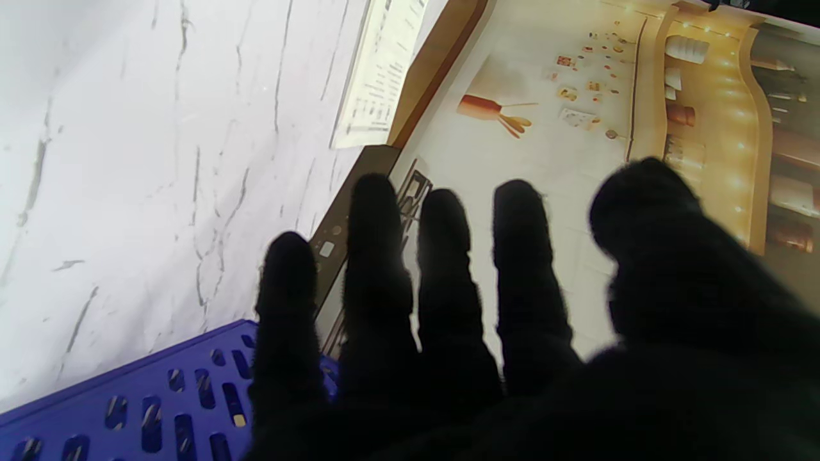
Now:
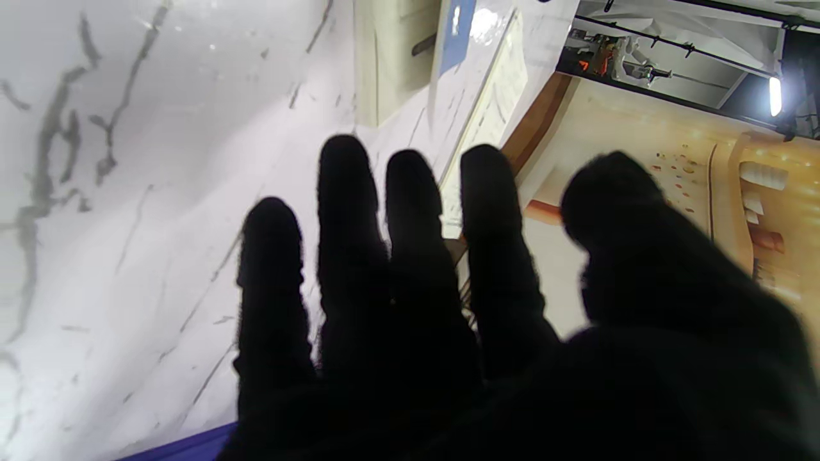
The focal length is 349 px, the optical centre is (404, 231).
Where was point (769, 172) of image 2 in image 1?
[692, 46]
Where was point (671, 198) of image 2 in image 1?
[598, 80]
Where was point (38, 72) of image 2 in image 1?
out of view
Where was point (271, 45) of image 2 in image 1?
out of view
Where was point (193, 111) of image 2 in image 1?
out of view
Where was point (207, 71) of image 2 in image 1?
out of view
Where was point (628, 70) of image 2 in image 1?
out of view
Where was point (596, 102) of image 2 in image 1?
out of view
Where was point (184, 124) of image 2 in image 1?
out of view
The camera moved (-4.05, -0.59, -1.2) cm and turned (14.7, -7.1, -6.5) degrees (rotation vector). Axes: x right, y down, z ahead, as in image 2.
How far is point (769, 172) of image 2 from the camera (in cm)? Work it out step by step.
Same point in image 1: (692, 46)
Lens distortion: too large to triangulate
Depth by eye ≈ 69.2 cm
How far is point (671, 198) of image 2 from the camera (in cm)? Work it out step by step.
Same point in image 1: (598, 80)
Lens distortion: small
Without the rotation = (598, 80) rotated by (-14.7, 7.1, 6.5) degrees = (655, 195)
Shift in x = 655 - 671 = -16 px
Pixels from centre = 655 - 404 = 251 px
Depth = (focal length · move right - pixels from centre · move ahead) / shift = (349 · (-4.05) - 251 · (-1.2)) / (-16) = (-1413.45 - (-301.2)) / (-16) = -1112.25 / (-16) = 69.5 cm
